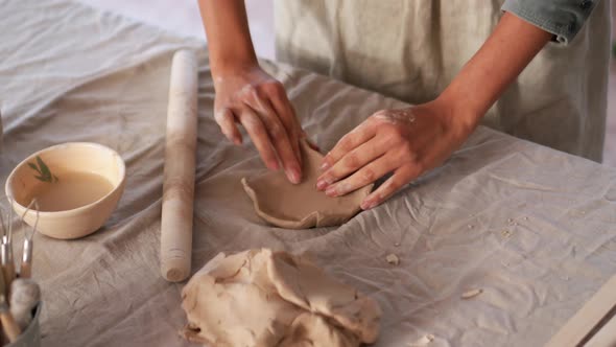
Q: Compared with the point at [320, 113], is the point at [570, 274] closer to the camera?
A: yes
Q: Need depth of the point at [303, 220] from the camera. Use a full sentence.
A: Measured from the camera, the point at [303, 220] is 1.30 meters away.
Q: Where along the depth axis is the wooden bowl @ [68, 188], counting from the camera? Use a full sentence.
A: The wooden bowl @ [68, 188] lies at roughly 1.31 meters from the camera.
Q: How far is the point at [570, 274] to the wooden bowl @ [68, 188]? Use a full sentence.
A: The estimated distance from the wooden bowl @ [68, 188] to the point at [570, 274] is 0.63 meters.
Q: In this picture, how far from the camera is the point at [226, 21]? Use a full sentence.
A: In this image, the depth of the point at [226, 21] is roughly 1.54 meters.
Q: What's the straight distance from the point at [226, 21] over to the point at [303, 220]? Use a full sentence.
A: A straight line from the point at [226, 21] to the point at [303, 220] would be 0.39 meters long.
